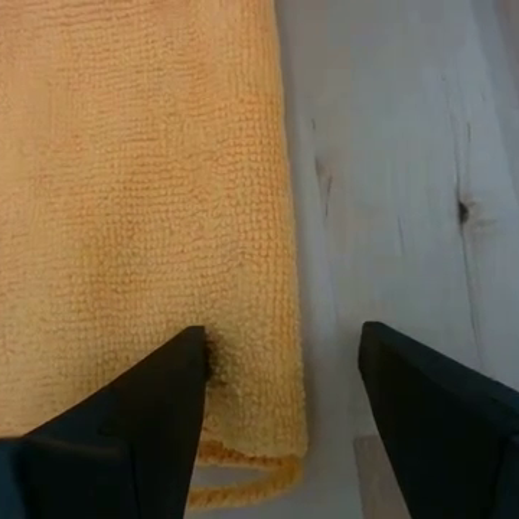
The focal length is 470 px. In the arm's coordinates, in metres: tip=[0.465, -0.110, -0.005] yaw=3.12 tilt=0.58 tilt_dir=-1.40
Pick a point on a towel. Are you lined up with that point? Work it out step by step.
Towel: pixel (35, 203)
Where the gripper would land: (282, 345)
Error right in the picture ≈ -0.057 m
Error up in the picture ≈ 0.033 m
Picture right, in the arm's axes = (cos(yaw), sin(yaw)) = (cos(3.12), sin(3.12)) = (-1.000, 0.022)
Picture up, in the arm's axes = (-sin(yaw), cos(yaw)) = (-0.022, -1.000)
Move = error right × picture right + error up × picture up = -0.057 × (-1.000, 0.022) + 0.033 × (-0.022, -1.000) = (0.056, -0.034) m
Target = tip + move = (0.465, -0.110) + (0.056, -0.034) = (0.521, -0.144) m
Length of the move = √(0.056² + (-0.034)²) = 0.066 m
Lined up (within 0.02 m)? 0.066 ≥ 0.02, so no
